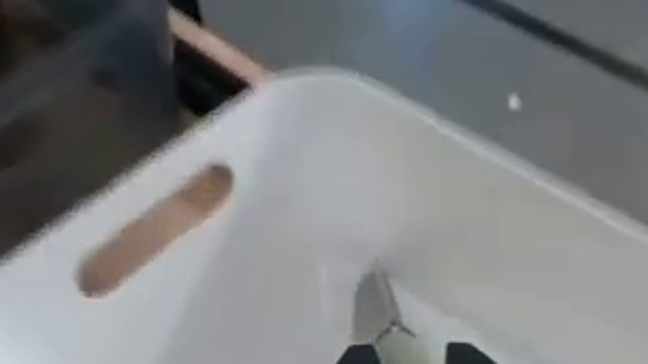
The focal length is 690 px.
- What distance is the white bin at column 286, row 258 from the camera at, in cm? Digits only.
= 24.4
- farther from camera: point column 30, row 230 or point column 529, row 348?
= point column 30, row 230
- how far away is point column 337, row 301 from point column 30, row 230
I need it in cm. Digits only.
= 12.0
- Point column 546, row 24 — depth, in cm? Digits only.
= 187.3
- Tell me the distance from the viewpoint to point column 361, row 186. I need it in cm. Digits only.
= 23.8
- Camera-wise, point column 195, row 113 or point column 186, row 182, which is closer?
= point column 186, row 182
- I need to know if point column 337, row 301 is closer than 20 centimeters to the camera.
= Nope
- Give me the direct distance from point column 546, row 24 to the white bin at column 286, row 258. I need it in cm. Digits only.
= 179.5
